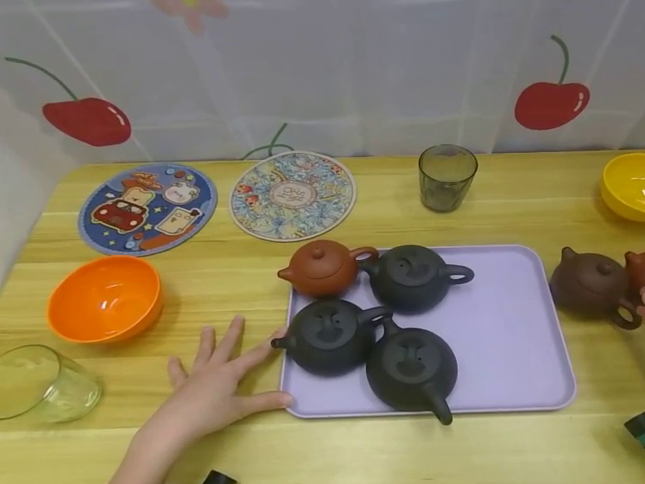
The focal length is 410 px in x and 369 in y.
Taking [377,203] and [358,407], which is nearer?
[358,407]

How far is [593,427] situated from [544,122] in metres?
0.44

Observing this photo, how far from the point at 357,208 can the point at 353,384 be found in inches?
10.44

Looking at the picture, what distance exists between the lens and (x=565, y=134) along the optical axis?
0.57 m

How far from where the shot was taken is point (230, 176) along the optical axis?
644 mm

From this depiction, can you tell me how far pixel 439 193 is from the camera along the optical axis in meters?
0.53

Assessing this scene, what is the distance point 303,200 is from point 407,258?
21.0 cm

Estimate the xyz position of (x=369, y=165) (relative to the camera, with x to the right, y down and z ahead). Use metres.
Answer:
(0.071, -0.127, 0.621)

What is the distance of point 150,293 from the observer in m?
0.49

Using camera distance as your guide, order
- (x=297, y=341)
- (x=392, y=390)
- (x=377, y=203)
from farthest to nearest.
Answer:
(x=377, y=203) → (x=297, y=341) → (x=392, y=390)

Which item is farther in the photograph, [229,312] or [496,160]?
[496,160]

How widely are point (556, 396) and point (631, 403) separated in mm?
78

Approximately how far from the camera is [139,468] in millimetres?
335

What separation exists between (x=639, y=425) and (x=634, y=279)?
0.565 ft

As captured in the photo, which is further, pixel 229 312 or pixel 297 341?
pixel 229 312

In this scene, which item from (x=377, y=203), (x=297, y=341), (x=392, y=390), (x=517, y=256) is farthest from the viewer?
(x=377, y=203)

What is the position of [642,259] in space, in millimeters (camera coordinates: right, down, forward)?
(346, 20, 400)

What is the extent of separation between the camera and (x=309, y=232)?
557 millimetres

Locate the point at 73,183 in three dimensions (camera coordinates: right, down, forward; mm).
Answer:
(-357, -92, 673)

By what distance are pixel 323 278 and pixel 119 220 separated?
325mm

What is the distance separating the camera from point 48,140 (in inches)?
24.80

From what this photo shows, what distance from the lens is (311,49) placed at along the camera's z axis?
1.650 feet

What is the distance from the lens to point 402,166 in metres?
0.61
